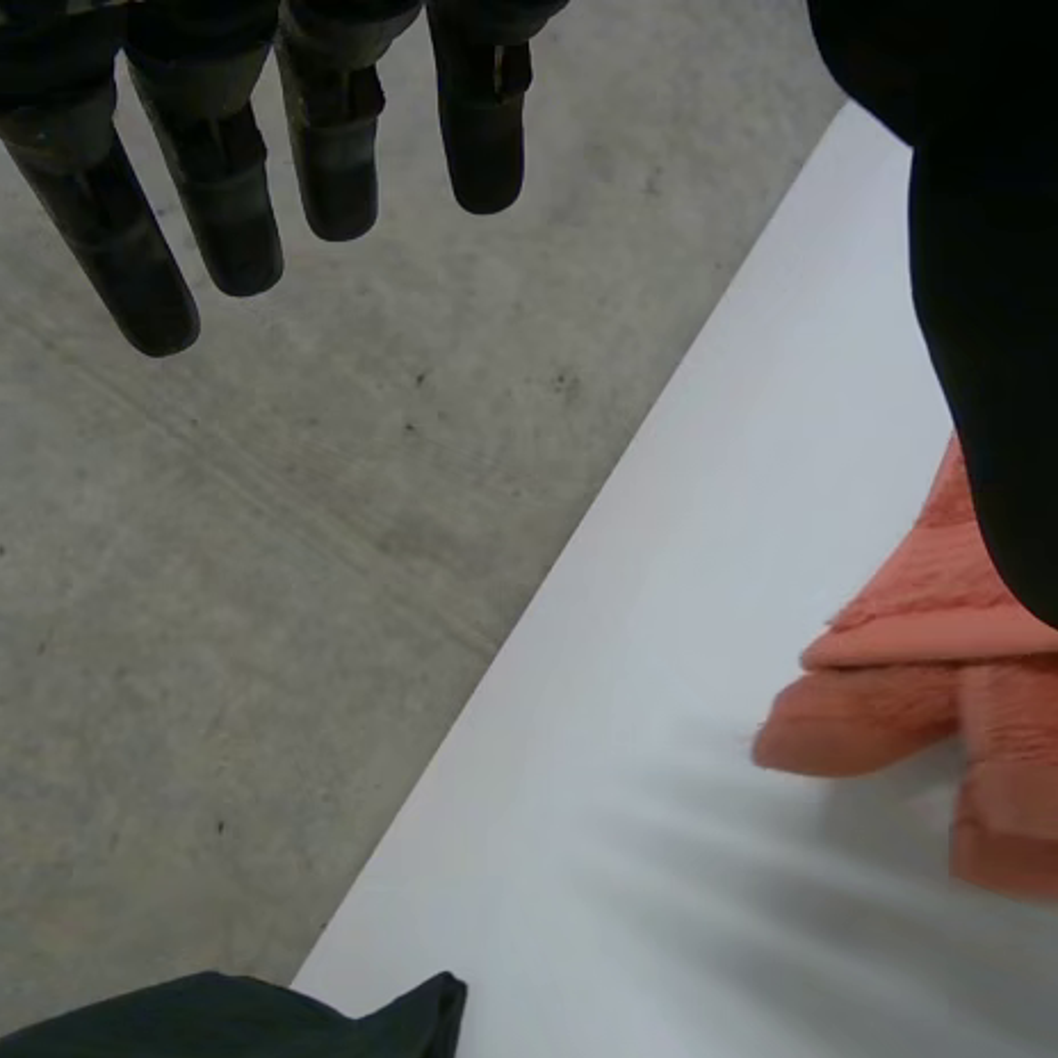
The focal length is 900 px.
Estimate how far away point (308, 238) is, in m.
0.66
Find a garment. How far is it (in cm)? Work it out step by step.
Location: (208, 1031)
Edge pixels: (19, 1032), (457, 1032)
Apparent size = 457 − 19 = 438 px
True size ≈ 18.3 cm
Depth = focal length × true size ÷ apparent size = 900 × 18.3 ÷ 438 = 37.6 cm
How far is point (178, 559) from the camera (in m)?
0.61
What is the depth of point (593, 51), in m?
0.77
